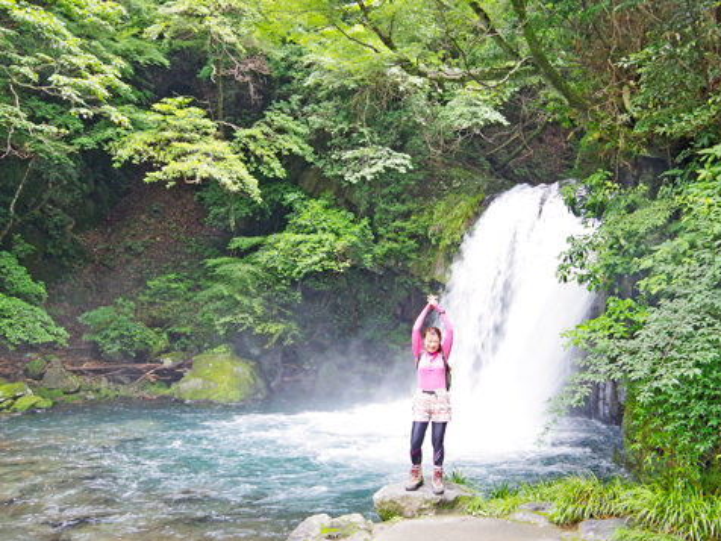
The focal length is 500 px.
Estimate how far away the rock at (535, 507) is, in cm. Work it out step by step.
Endpoints: (518, 507), (550, 507)
True size ≈ 30.1 cm
Apparent size = 550 - 518 = 32 px
Distance from the camera = focal length × true size / apparent size = 500 × 30.1 / 32 = 470.3 cm
